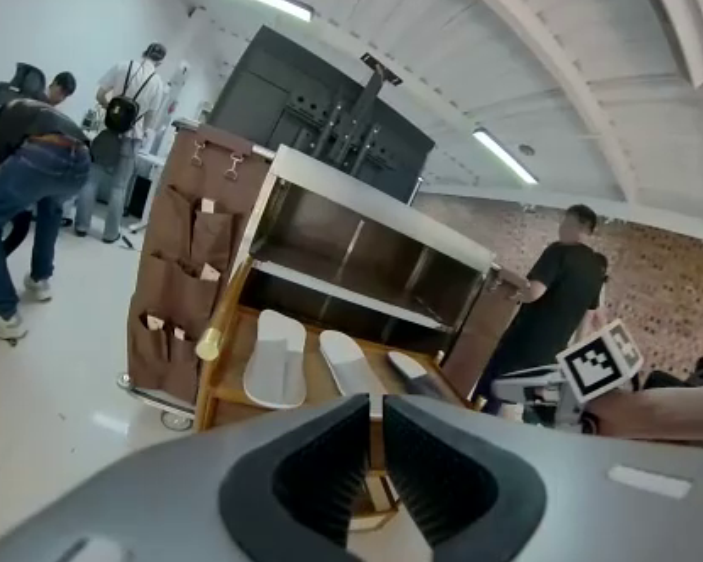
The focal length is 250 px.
Would you say the spot at (348, 319) or the spot at (453, 269) is farther from the camera? Answer: the spot at (348, 319)
Find the depth of the spot at (517, 107). Answer: ~2.27 m
Please determine how far apart the spot at (348, 319) and the spot at (492, 232) are. Answer: ~3.71 m
